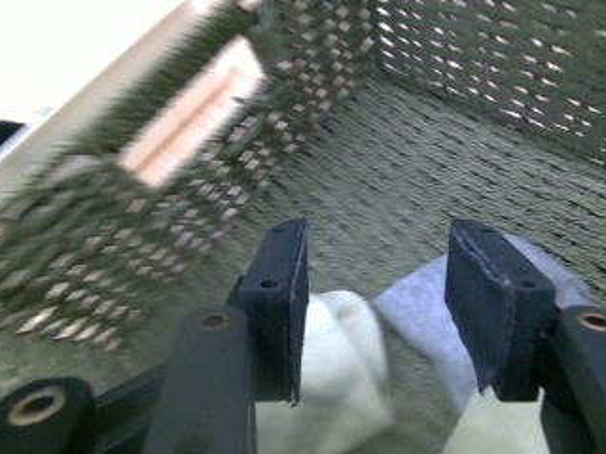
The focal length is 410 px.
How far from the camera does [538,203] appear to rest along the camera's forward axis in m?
0.21

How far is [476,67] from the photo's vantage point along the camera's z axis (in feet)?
0.74

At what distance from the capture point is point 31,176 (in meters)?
0.16

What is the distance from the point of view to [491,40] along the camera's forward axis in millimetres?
204

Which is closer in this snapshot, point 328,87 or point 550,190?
point 550,190

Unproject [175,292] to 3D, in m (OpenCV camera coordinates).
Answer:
(-0.074, 0.038, 0.249)

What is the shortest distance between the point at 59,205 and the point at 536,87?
231 mm

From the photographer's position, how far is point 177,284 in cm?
24.9

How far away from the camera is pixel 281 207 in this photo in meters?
0.26

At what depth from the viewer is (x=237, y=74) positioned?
1.066 feet

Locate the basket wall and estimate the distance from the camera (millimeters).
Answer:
(103, 235), 192 millimeters

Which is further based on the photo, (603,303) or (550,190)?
(550,190)

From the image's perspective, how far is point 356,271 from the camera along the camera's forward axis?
224 millimetres

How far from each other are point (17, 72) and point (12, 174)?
17.6cm

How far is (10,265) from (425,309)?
7.03 inches

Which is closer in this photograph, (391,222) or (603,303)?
(603,303)

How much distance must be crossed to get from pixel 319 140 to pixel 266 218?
6.3cm

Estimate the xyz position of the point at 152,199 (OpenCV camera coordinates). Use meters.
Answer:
(-0.070, -0.013, 0.201)

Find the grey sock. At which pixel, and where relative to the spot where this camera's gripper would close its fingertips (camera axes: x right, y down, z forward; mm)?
(421, 320), offset (39, 40, 89)
